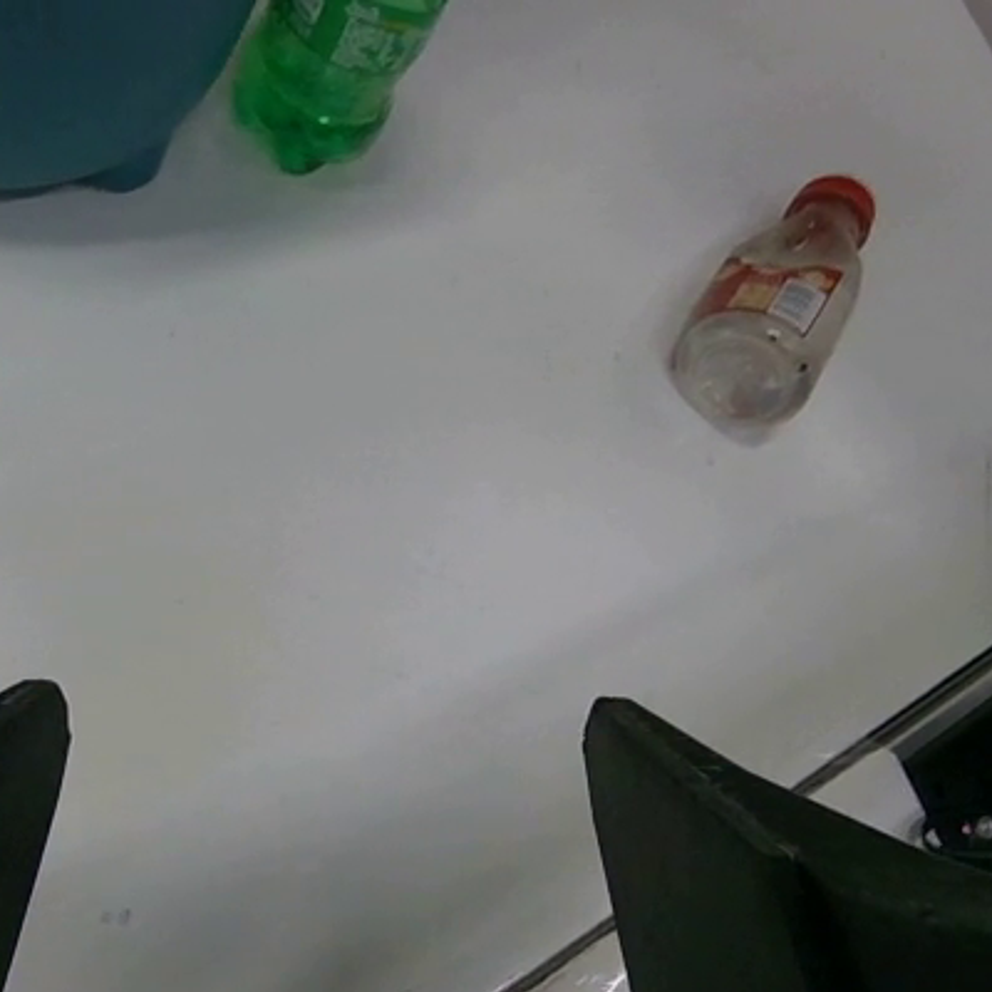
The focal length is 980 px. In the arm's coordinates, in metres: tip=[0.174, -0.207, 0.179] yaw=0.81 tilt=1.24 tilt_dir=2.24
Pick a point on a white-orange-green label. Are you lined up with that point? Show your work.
White-orange-green label: pixel (363, 35)
Spot straight below the gripper: (130, 821)
Gap right in the picture ~ 0.040 m
Gap up in the picture ~ 0.249 m
Picture right, in the arm's axes = (cos(yaw), sin(yaw)) = (cos(0.81), sin(0.81)) = (0.689, 0.724)
Picture up, in the arm's axes = (-sin(yaw), cos(yaw)) = (-0.724, 0.689)
Move = gap right * picture right + gap up * picture up = 0.040 * (0.689, 0.724) + 0.249 * (-0.724, 0.689) = (-0.153, 0.201) m
Target = tip + move = (0.174, -0.207) + (-0.153, 0.201) = (0.021, -0.006) m
Distance to move = sqrt((-0.153)**2 + 0.201**2) = 0.253 m
Lined up (within 0.02 m)? 0.253 >= 0.02, so no
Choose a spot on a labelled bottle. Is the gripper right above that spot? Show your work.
Labelled bottle: pixel (765, 328)
Spot straight below the gripper: (130, 821)
Gap right in the picture ~ 0.228 m
Gap up in the picture ~ 0.203 m
Picture right, in the arm's axes = (cos(yaw), sin(yaw)) = (cos(0.81), sin(0.81)) = (0.689, 0.724)
Picture up, in the arm's axes = (-sin(yaw), cos(yaw)) = (-0.724, 0.689)
Move = gap right * picture right + gap up * picture up = 0.228 * (0.689, 0.724) + 0.203 * (-0.724, 0.689) = (0.010, 0.305) m
Target = tip + move = (0.174, -0.207) + (0.010, 0.305) = (0.184, 0.098) m
Distance to move = sqrt(0.010**2 + 0.305**2) = 0.305 m
Lined up (within 0.02 m)? 0.305 >= 0.02, so no
